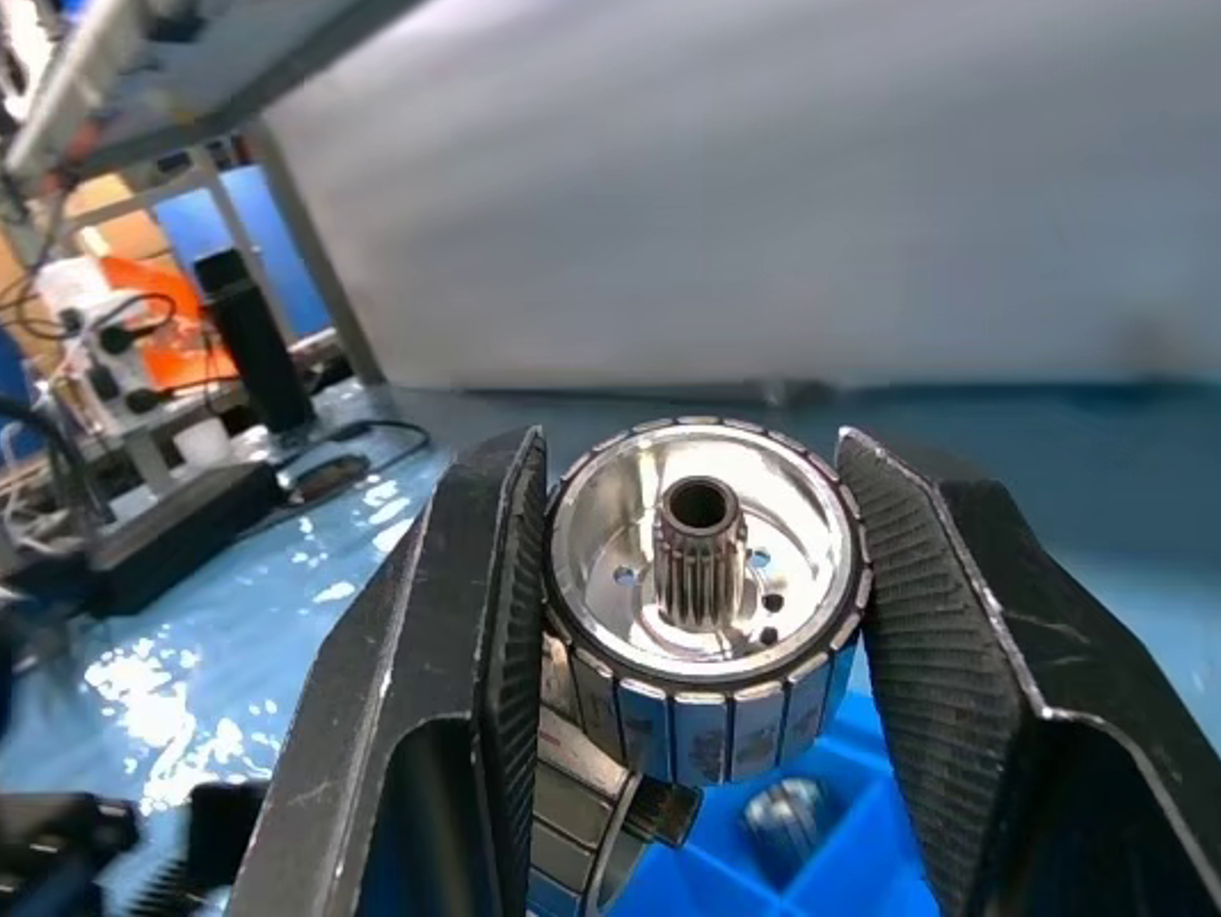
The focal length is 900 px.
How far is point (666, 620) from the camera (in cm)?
8.6
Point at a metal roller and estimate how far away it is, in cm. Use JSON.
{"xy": [705, 552], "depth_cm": 8.1}
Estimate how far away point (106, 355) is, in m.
1.01
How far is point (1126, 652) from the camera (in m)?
0.06
